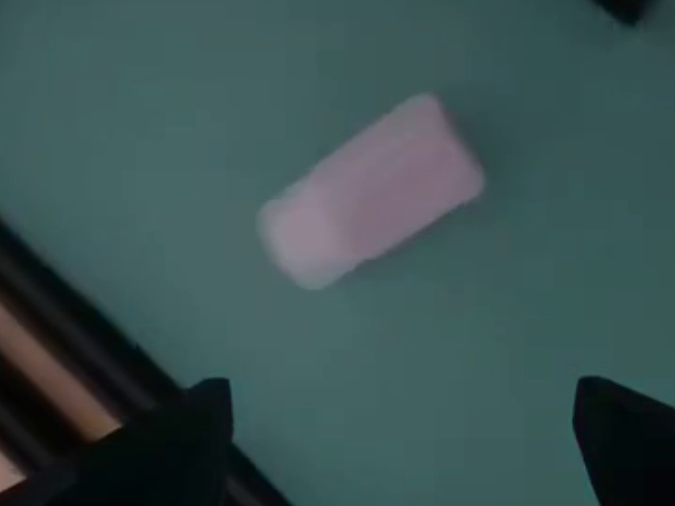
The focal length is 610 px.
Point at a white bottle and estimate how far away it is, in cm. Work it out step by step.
Pixel: (373, 185)
Endpoints: (335, 148), (397, 246)
Size in the image = √((397 − 335)² + (246 − 148)²) = 116 px
Real size ≈ 3.7 cm
Depth = focal length × real size ÷ size in the image = 610 × 3.7 ÷ 116 = 19.5 cm
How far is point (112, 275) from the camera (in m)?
0.23
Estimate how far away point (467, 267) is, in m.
0.19
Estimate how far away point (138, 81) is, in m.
0.22
